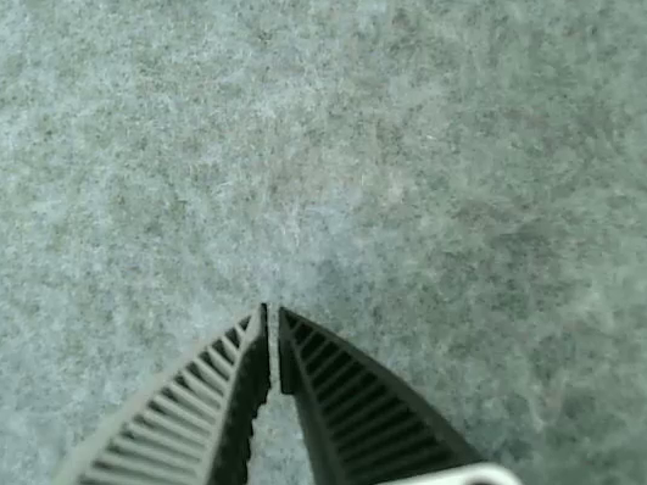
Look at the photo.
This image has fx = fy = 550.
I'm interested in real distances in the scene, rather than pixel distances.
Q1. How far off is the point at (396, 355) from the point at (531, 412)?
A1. 3.7 centimeters

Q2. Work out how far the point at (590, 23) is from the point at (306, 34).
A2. 8.3 centimeters

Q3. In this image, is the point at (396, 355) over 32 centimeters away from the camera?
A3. Nope

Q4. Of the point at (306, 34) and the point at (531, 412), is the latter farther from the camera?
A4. Nope

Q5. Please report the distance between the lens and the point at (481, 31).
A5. 16.5 centimeters

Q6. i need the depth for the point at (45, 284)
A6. 16.1 centimeters

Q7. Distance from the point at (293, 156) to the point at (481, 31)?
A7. 6.7 centimeters

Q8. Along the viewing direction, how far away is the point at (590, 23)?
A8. 16.1 centimeters

